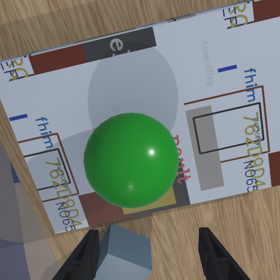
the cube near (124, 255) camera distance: 27 cm
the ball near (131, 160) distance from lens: 19 cm
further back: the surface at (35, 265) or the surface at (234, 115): the surface at (35, 265)
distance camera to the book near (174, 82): 23 cm
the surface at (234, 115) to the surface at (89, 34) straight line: 12 cm
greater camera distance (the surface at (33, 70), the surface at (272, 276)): the surface at (272, 276)
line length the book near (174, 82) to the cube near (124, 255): 15 cm
